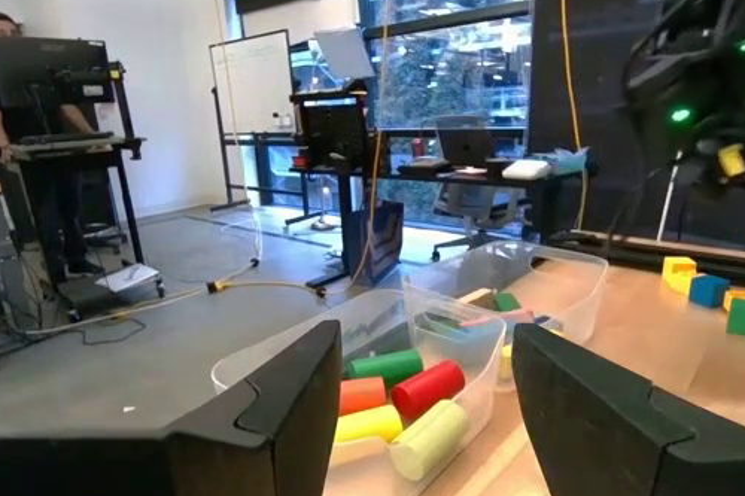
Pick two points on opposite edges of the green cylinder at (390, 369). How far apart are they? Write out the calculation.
Real size ≈ 6.4 cm
Edges: (349, 378), (422, 363)
Apparent size = √((422 − 349)² + (378 − 363)²) = 75 px
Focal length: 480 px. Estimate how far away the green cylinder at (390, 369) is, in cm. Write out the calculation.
Distance = focal length × real size ÷ apparent size = 480 × 6.4 ÷ 75 = 41.0 cm
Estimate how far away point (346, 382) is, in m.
0.391
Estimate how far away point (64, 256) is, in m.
3.064
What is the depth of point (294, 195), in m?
4.639
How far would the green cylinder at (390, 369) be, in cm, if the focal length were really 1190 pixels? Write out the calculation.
Distance = focal length × real size ÷ apparent size = 1190 × 6.4 ÷ 75 = 101.5 cm
